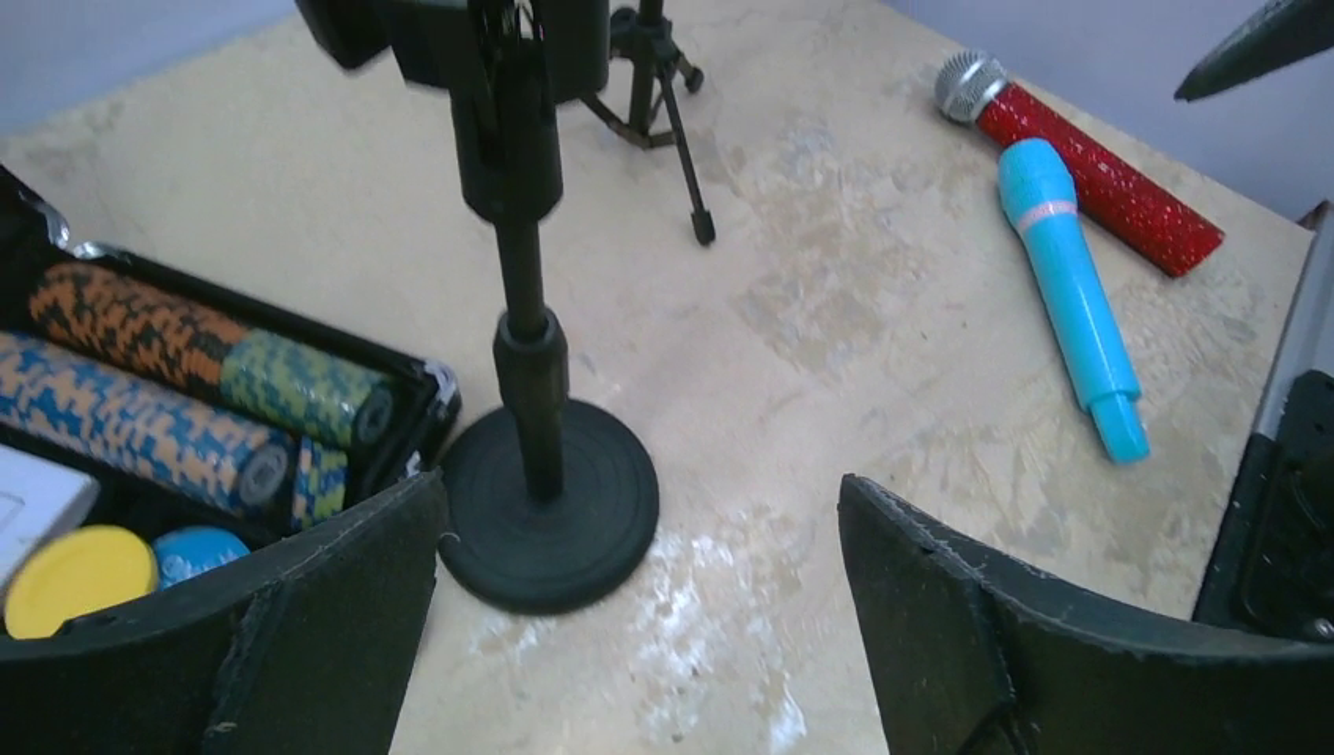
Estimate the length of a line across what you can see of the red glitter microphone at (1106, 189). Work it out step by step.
Physical size: about 22.6 cm
Edges: (944, 67), (1200, 261)
Size in the image = sqrt((1200 - 944)^2 + (261 - 67)^2) = 321 px
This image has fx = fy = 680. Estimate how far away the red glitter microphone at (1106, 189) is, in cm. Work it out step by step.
Depth = focal length * physical size / size in the image = 680 * 22.6 / 321 = 47.9 cm
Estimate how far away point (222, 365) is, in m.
0.302
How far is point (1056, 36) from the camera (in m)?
0.572
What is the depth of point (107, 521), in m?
0.287
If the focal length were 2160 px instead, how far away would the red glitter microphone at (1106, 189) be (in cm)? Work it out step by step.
Depth = focal length * physical size / size in the image = 2160 * 22.6 / 321 = 152.1 cm
